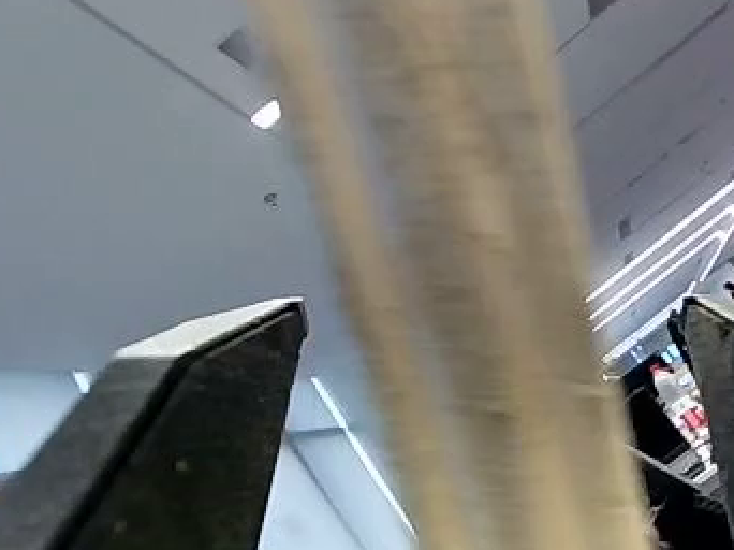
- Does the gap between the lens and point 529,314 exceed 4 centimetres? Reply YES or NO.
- YES
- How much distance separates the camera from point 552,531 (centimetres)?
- 9.4 centimetres
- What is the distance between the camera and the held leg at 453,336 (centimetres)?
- 9.1 centimetres
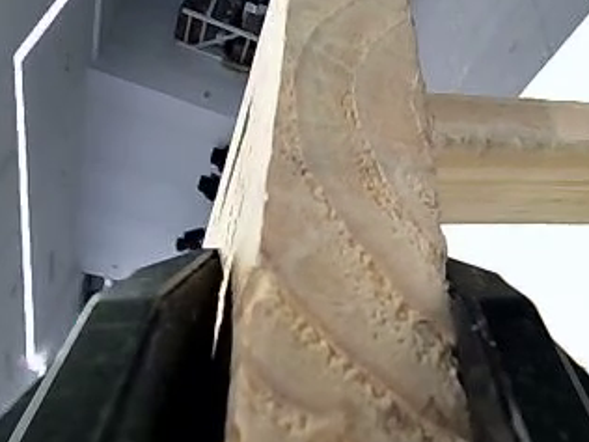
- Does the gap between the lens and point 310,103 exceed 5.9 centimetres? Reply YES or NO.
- YES
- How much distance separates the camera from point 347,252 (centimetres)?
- 7.7 centimetres
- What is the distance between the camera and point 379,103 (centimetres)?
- 9.8 centimetres
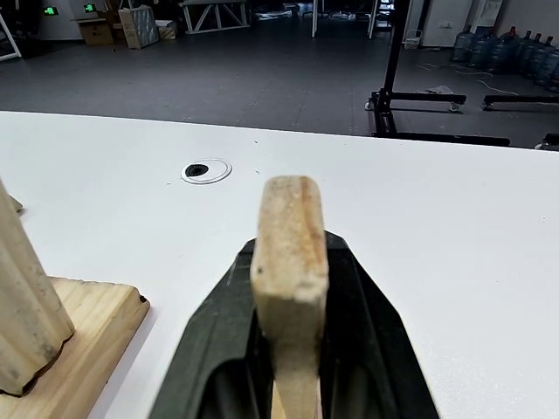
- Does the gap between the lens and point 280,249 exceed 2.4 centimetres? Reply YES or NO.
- YES
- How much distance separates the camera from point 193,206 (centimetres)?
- 24.4 centimetres
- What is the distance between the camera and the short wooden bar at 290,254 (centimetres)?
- 5.8 centimetres
